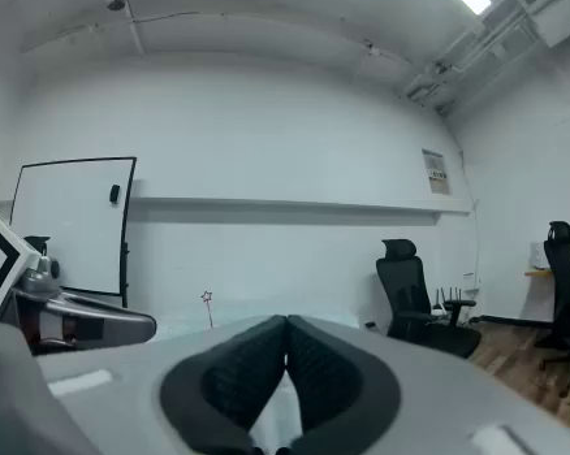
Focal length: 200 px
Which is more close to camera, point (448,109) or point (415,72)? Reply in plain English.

Point (415,72) is the nearer one.

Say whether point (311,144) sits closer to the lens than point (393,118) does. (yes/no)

yes

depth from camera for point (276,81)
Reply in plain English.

About 1.63 meters from the camera.

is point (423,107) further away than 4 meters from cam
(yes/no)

no

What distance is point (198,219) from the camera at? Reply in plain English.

I'd say 1.42 meters.

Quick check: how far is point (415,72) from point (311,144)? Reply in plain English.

I'd say 1.80 meters.

